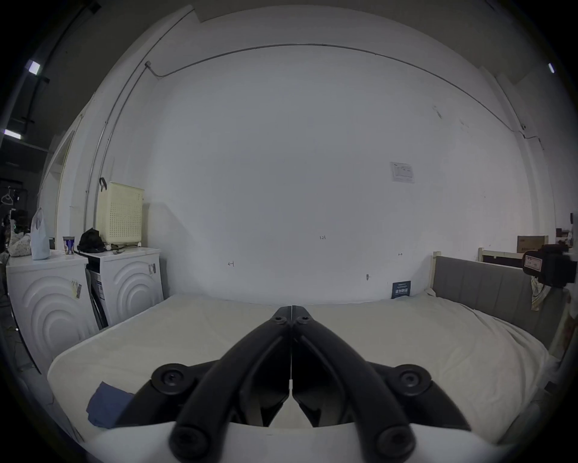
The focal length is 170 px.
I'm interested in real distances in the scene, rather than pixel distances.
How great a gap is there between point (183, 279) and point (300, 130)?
1502 millimetres

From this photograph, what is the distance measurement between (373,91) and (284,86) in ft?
2.786

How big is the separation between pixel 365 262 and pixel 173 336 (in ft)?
4.023

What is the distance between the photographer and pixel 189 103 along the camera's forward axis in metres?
1.231

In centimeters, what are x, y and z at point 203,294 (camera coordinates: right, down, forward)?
(-67.2, 49.2, 118.9)

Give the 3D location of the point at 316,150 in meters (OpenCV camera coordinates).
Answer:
(0.199, -0.598, 1.163)

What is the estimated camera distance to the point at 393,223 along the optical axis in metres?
1.125

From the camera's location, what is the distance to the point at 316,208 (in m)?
1.158

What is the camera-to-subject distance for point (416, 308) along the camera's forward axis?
2.691ft

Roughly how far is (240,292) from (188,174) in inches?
40.67

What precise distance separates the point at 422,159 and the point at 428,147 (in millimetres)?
189

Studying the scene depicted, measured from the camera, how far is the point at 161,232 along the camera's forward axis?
4.023 ft

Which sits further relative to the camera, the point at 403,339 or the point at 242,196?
the point at 242,196

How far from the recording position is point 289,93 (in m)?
1.176

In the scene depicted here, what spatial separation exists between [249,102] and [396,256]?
174.8 centimetres

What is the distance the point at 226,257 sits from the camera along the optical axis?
118.4 cm

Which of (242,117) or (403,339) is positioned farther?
(242,117)

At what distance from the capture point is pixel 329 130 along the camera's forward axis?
115.8cm

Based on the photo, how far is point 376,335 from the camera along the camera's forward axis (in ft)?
2.120

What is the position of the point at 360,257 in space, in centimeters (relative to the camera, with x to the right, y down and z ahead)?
(50.1, 17.7, 113.4)
